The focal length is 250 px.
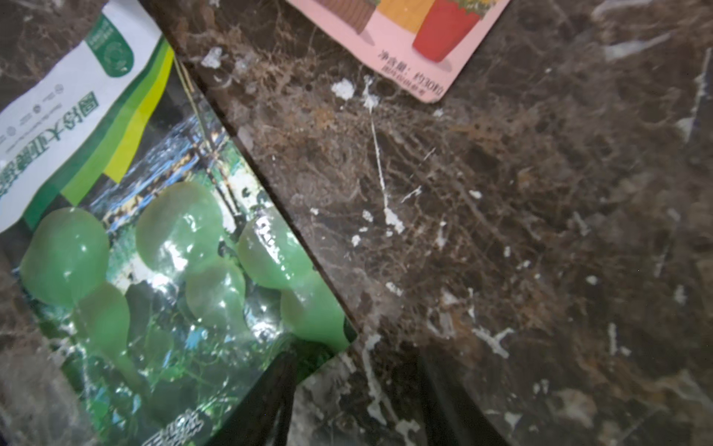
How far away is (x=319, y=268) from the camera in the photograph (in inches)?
4.09

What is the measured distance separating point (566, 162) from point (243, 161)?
129 millimetres

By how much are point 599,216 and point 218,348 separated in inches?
6.16

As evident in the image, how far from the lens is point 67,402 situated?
0.352 ft

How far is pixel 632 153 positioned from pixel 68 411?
24.9 cm

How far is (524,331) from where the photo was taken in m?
0.09

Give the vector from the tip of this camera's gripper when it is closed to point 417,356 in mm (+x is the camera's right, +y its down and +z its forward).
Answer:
(24, -1, 3)

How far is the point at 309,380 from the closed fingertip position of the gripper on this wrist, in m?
0.02

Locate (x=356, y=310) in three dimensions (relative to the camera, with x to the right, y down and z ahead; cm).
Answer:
(0.1, 3.4, 10.1)

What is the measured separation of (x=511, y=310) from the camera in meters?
0.10

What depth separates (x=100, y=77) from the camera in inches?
4.49

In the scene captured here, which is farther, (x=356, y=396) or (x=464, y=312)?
(x=464, y=312)

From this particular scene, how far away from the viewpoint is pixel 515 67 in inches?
3.92

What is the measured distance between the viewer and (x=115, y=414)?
0.343ft

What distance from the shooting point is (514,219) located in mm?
97

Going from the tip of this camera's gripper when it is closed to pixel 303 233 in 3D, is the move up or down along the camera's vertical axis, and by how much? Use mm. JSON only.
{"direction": "up", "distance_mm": 46}

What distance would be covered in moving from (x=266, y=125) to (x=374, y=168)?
0.05 m

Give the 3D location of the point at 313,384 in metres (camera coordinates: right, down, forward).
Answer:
(-0.017, 0.062, 0.101)

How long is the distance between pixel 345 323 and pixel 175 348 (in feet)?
0.24

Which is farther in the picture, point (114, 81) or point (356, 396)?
point (114, 81)

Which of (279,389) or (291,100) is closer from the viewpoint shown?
(279,389)

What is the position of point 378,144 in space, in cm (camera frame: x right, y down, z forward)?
(1.0, -3.0, 10.4)

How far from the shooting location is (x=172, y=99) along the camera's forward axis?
0.11m

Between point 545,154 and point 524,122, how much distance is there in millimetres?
14

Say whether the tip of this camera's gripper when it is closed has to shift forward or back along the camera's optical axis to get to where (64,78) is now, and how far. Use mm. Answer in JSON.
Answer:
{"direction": "forward", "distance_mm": 21}
